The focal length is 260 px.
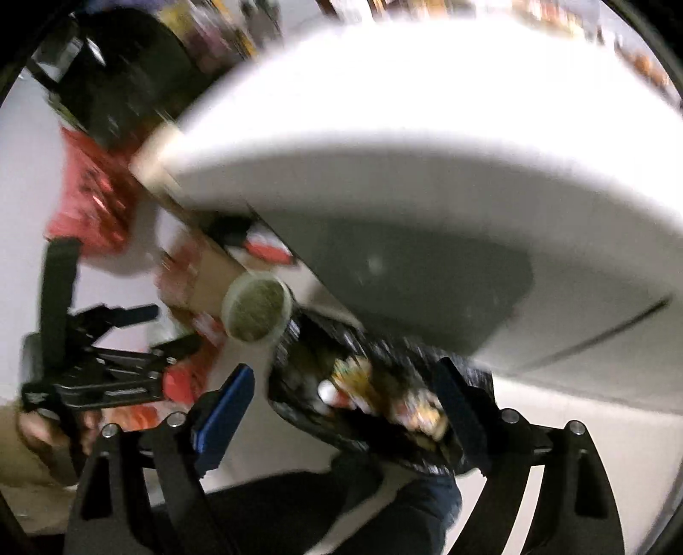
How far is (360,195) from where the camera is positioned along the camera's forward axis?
0.385ft

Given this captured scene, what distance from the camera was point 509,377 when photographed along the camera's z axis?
59.4cm

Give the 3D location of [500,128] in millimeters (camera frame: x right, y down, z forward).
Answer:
(51, -55, 61)

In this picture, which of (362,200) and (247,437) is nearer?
(362,200)

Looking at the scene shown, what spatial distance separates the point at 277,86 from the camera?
13.0cm

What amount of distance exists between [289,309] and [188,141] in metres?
0.792

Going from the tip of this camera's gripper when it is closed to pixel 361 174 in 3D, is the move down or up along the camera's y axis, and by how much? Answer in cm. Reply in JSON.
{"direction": "up", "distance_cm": 8.8}

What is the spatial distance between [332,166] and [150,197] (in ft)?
3.610

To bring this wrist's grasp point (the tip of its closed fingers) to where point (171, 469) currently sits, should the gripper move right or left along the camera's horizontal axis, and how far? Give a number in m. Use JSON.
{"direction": "left", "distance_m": 0.047}

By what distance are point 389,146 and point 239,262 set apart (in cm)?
110.9

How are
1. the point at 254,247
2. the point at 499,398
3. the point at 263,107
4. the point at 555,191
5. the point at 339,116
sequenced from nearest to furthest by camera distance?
1. the point at 555,191
2. the point at 339,116
3. the point at 263,107
4. the point at 499,398
5. the point at 254,247

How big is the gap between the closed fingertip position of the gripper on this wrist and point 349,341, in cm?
32.2

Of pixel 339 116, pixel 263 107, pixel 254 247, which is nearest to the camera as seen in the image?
pixel 339 116

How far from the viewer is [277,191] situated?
13.9 centimetres

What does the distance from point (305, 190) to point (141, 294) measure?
1.170 metres

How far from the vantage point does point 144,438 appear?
2.21 inches

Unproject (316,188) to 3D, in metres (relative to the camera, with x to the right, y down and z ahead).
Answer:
(-0.013, -0.054, 0.123)

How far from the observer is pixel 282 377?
0.506m

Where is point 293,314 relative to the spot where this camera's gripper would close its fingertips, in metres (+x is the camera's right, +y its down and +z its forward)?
(-0.102, 0.001, 0.392)

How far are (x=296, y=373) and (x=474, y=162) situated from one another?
0.555 m

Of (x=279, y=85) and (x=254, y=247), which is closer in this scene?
(x=279, y=85)

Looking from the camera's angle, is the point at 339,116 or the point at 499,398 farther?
the point at 499,398

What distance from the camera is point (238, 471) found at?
81.5 cm

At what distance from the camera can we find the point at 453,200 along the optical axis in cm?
9.6

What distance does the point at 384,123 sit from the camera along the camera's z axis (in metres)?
0.077

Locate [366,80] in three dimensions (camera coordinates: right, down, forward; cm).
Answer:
(1.1, -10.6, 9.6)

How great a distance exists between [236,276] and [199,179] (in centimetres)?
94.5
